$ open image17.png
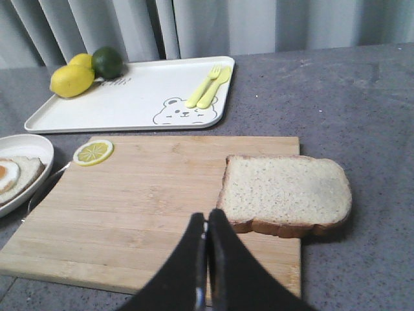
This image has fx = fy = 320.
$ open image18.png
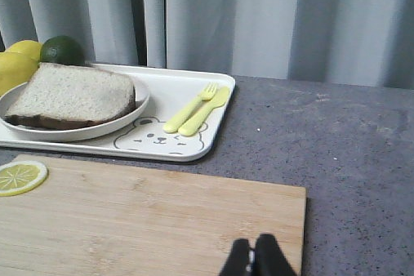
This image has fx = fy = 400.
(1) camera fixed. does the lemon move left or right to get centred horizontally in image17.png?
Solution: right
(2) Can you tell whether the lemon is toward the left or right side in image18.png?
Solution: left
